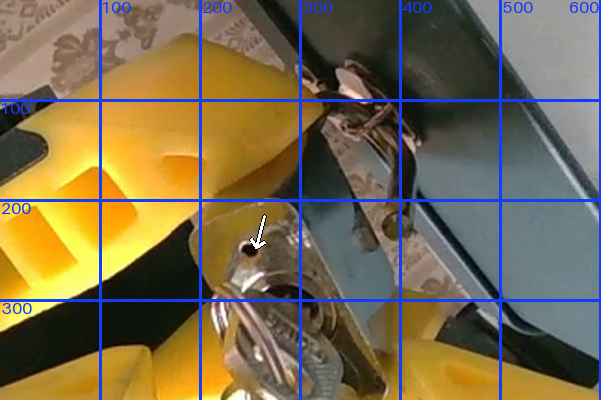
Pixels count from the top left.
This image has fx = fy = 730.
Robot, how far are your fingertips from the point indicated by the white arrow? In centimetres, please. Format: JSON {"result_cm": 2.0}
